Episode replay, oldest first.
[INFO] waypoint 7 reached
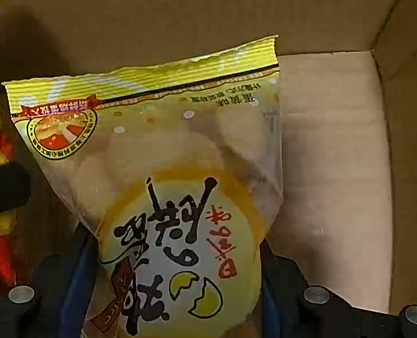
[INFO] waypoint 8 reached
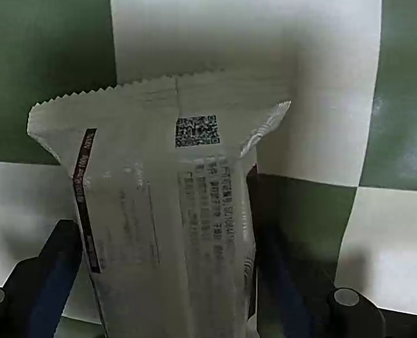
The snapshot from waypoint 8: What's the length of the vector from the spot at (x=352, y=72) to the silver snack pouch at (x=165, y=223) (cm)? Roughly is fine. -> Somewhere around 7 centimeters.
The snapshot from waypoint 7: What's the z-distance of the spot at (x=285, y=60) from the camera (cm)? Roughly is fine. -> It's about 18 centimeters away.
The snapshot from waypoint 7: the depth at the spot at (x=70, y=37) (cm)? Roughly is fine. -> I'd say 15 centimeters.
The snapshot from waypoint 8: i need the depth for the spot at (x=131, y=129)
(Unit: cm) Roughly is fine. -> Its depth is about 9 centimeters.
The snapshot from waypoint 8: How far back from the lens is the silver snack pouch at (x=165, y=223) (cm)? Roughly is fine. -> Its depth is about 9 centimeters.
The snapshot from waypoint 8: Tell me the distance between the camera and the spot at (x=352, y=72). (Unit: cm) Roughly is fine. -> The depth is 9 centimeters.
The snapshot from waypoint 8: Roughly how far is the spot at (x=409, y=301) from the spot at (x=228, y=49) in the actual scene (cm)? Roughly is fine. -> Best guess: 12 centimeters.
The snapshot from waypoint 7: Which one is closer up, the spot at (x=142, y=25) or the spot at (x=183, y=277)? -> Looks like the spot at (x=183, y=277).
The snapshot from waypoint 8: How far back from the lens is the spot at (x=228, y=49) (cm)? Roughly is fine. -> Looks like 9 centimeters.
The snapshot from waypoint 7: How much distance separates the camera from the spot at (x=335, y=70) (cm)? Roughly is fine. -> That's 18 centimeters.
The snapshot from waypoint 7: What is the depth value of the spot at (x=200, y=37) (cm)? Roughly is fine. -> Roughly 16 centimeters.
